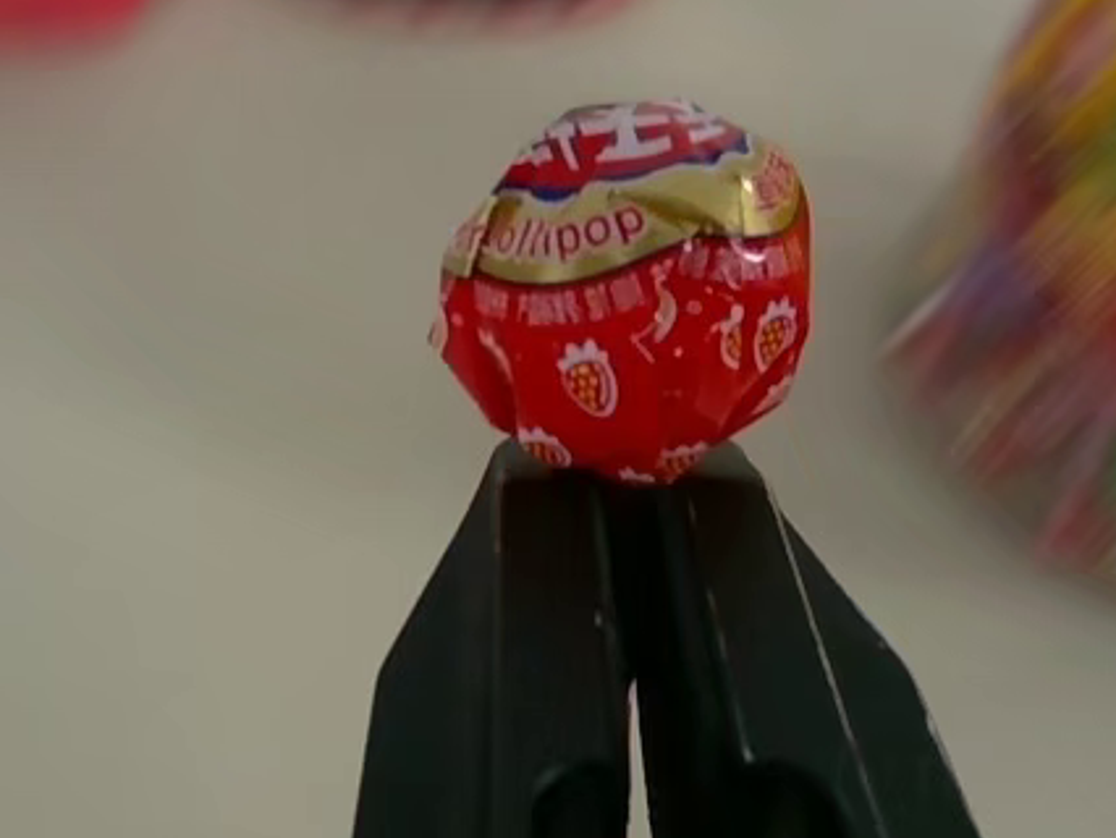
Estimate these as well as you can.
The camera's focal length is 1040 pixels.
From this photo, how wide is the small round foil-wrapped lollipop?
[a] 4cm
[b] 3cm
b

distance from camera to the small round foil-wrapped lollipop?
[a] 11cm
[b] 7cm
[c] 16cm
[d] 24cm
b

